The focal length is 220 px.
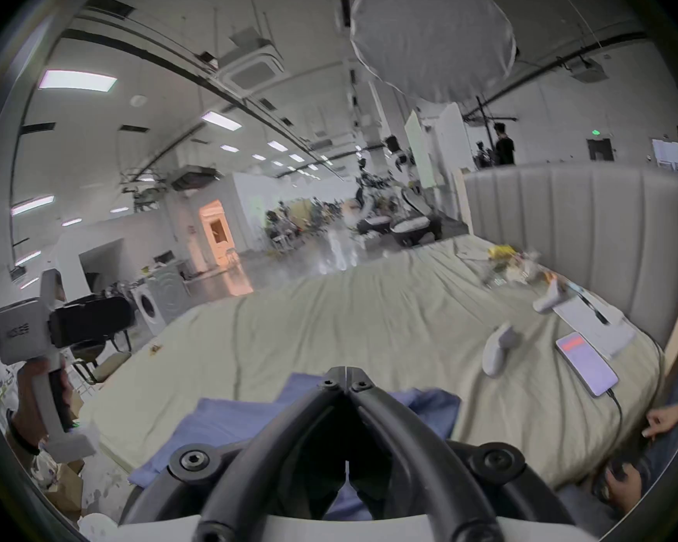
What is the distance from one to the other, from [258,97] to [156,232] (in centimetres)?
583.9

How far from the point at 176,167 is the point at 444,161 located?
28.587 feet

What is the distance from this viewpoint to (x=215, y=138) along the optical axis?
652.9 cm

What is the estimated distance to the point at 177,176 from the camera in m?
5.381

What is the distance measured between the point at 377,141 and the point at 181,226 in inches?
307.84

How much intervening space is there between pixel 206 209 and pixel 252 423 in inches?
340.88

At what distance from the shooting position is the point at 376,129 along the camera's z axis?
22.503ft

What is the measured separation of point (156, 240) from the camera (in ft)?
19.972

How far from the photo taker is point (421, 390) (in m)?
0.353

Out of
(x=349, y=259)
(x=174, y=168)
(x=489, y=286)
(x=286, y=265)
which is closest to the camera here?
(x=489, y=286)

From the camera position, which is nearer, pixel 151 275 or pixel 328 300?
pixel 328 300

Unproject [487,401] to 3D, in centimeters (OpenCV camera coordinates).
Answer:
(24.9, 21.9, 27.2)

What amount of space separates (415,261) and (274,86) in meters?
7.653

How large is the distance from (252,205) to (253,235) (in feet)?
3.631

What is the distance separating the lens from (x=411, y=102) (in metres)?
4.845

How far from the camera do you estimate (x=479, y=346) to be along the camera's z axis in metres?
0.394

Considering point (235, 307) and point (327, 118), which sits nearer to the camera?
point (235, 307)

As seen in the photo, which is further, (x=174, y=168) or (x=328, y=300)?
(x=174, y=168)

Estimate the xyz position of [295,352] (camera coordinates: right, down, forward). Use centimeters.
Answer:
(-12.2, 22.9, 58.3)

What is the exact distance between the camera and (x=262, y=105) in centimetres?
615.3

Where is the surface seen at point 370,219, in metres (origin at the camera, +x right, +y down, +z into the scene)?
(0.599, -1.009, 4.183)

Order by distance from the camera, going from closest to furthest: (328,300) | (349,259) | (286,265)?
(328,300) → (349,259) → (286,265)

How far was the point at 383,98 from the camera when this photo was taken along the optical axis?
4.951 meters
